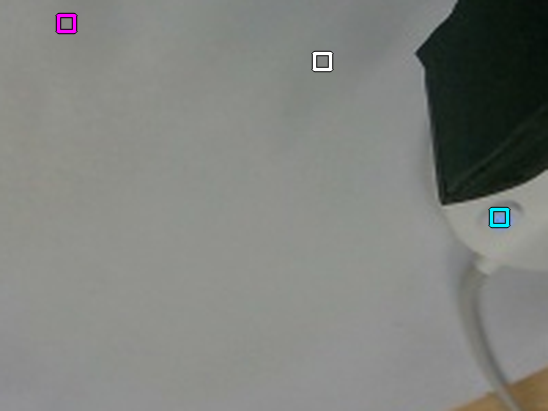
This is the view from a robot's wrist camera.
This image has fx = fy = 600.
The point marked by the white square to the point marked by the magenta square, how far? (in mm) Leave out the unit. 96
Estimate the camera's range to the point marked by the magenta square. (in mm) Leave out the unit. 211
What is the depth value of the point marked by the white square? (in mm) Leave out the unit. 229
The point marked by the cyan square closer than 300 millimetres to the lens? Yes.
